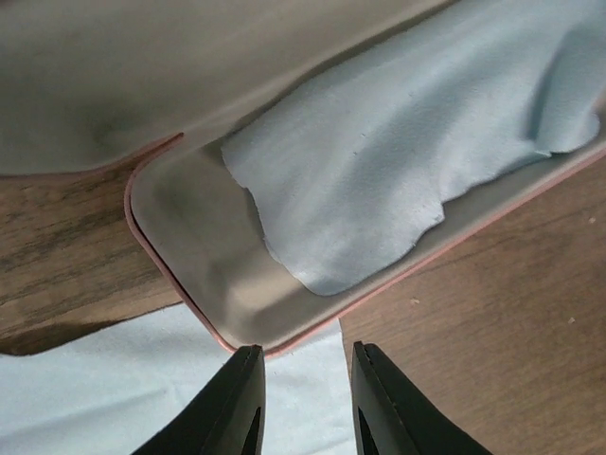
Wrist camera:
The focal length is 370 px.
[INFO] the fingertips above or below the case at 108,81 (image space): Below.
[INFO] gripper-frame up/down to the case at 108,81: 7 centimetres up.
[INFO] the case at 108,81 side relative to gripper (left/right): Left.
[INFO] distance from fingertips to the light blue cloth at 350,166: 6 centimetres.
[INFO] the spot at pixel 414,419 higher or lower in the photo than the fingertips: Lower.
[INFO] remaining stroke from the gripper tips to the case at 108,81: 3 centimetres.
